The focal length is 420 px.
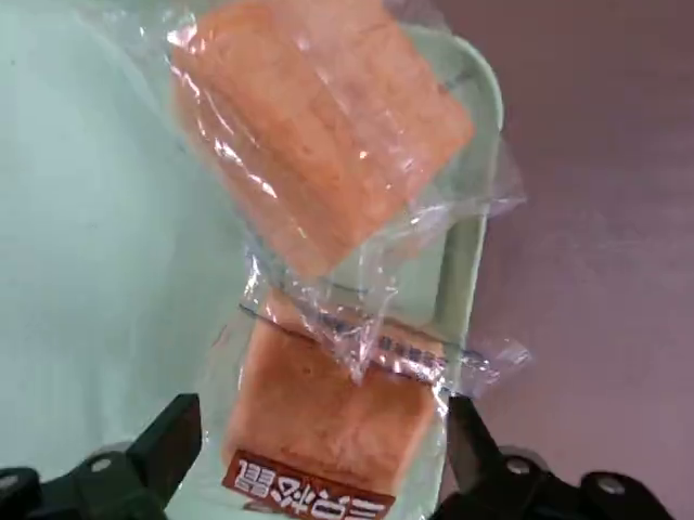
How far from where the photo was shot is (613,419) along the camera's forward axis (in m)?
0.217

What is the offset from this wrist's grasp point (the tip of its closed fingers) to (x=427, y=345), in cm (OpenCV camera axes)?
(3.8, -2.0, 0.4)

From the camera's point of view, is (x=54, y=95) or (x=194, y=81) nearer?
(x=194, y=81)

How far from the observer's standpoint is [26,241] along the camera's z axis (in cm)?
17.6

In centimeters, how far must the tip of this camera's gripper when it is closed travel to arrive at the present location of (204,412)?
7.4

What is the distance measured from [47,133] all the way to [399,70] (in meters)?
0.144

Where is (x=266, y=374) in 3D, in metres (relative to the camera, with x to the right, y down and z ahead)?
(-0.028, 0.037, 0.145)

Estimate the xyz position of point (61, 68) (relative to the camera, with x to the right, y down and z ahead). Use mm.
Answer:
(-114, -78, 165)

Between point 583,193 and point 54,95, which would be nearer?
point 54,95

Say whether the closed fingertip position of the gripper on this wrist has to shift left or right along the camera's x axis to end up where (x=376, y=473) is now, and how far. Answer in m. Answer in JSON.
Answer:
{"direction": "right", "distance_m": 0.018}

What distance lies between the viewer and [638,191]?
0.647 feet

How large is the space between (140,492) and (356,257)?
0.113 metres

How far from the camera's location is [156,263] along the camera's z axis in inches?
7.20

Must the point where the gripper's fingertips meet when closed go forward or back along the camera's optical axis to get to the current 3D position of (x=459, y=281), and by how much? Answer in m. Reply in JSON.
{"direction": "forward", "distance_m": 0.036}

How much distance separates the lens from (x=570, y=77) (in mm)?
186

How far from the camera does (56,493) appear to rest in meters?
0.095

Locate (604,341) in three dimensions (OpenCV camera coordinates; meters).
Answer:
(0.128, 0.038, 0.209)

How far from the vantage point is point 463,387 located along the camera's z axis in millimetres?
206

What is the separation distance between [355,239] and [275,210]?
0.026 metres

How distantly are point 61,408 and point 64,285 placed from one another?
5.8 centimetres

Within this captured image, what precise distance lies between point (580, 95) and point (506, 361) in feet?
0.419

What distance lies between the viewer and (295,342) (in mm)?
145

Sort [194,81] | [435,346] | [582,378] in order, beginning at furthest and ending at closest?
[582,378], [435,346], [194,81]

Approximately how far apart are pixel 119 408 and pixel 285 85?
16.3 cm

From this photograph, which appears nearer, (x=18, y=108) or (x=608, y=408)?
(x=18, y=108)

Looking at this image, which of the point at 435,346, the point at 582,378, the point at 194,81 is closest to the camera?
the point at 194,81

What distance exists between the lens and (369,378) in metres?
0.149
